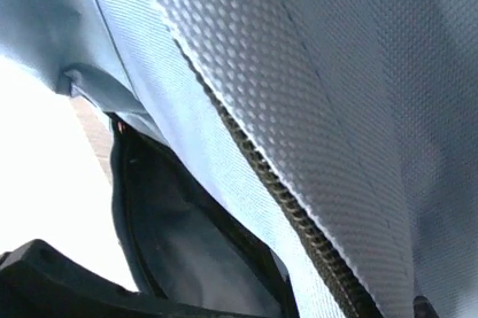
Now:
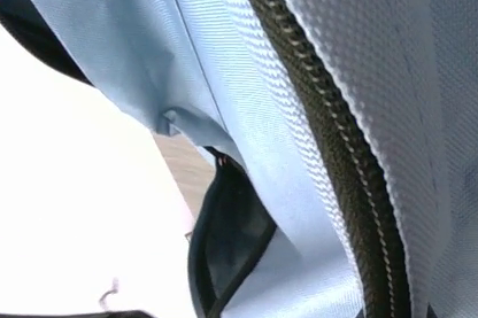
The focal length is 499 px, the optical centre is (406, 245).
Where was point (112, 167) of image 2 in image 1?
[36, 165]
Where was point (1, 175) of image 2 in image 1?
out of view
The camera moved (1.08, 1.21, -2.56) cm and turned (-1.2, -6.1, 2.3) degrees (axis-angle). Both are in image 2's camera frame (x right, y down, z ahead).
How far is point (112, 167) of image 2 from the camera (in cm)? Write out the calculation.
Same point in image 1: (36, 165)
Lens distortion: too large to triangulate
Estimated depth ≈ 66.3 cm
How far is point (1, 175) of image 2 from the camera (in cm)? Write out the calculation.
Same point in image 1: out of view, so can't triangulate
Estimated depth ≈ 58.9 cm
